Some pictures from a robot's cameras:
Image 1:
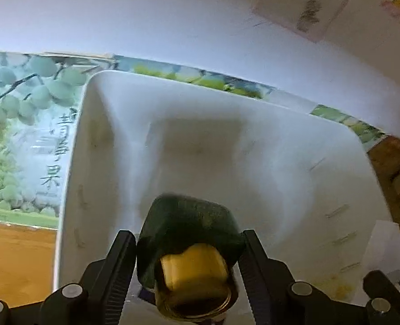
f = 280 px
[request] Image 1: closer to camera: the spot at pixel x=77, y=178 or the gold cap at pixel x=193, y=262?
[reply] the gold cap at pixel x=193, y=262
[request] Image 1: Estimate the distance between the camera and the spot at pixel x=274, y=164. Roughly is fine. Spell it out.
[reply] thirteen inches
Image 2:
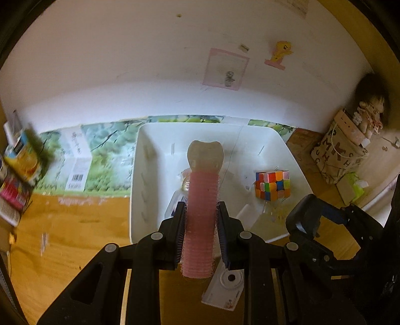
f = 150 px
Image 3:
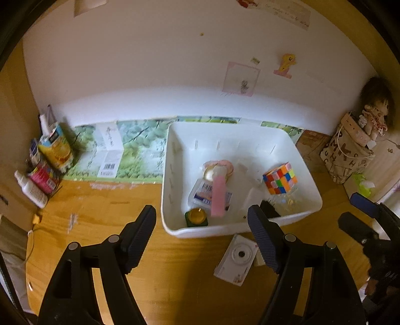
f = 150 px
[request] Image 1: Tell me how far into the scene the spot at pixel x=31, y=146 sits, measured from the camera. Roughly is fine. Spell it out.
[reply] nine inches
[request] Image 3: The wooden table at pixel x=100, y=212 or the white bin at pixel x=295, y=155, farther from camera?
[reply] the white bin
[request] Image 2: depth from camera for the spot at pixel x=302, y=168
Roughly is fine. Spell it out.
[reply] sixteen inches
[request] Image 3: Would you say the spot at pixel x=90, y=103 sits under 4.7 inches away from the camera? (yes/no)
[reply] no
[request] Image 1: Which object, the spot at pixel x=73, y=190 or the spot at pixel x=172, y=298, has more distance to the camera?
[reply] the spot at pixel x=73, y=190
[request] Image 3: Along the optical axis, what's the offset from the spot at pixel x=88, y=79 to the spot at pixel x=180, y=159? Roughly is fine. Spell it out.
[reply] six inches
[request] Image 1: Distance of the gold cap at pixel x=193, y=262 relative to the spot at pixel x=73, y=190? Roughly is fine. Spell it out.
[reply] four inches
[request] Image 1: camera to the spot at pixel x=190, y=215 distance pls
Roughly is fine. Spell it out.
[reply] four inches
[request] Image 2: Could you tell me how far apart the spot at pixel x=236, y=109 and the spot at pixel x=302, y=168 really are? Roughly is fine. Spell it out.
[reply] twelve inches
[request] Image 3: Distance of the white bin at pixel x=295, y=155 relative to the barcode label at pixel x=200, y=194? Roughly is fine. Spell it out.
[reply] ten inches
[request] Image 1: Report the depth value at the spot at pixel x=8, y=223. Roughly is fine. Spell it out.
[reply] eight inches
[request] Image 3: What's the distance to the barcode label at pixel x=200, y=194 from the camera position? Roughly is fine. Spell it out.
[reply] eleven inches
